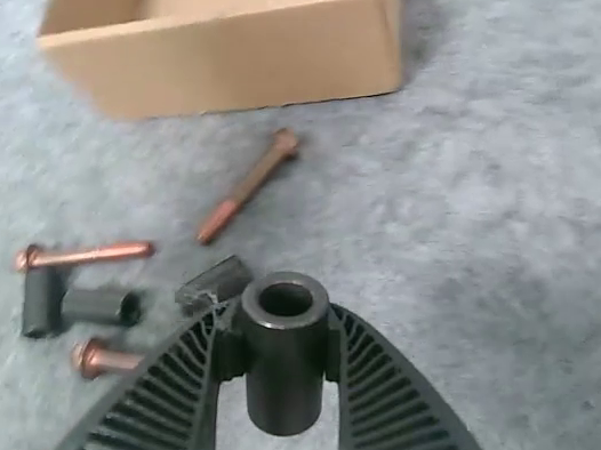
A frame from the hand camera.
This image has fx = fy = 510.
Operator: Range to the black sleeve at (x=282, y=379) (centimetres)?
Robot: 11.9 cm
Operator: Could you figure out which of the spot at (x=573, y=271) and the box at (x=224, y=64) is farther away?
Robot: The box at (x=224, y=64)
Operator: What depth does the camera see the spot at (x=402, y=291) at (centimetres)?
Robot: 23.1 cm
